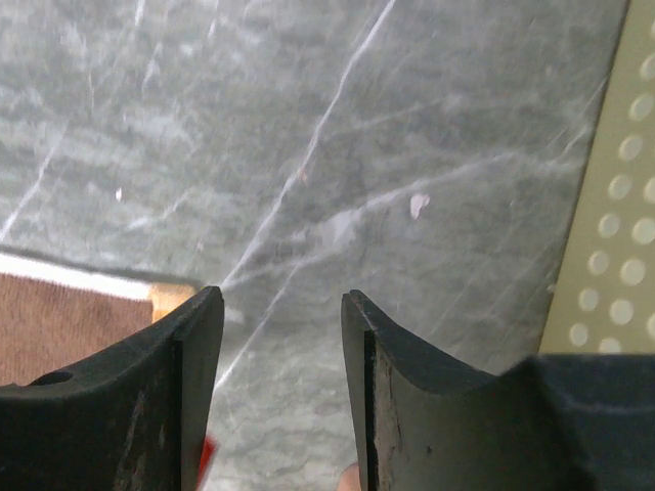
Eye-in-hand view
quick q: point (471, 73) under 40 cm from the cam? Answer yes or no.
yes
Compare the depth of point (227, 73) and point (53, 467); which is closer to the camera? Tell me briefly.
Should be point (53, 467).
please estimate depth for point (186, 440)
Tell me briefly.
Point (186, 440) sits about 10.2 cm away.
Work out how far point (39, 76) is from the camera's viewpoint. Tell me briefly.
Depth: 14.4 cm.
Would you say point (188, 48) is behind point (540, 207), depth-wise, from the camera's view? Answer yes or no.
no
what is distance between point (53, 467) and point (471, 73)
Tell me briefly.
That's roughly 18.2 cm.
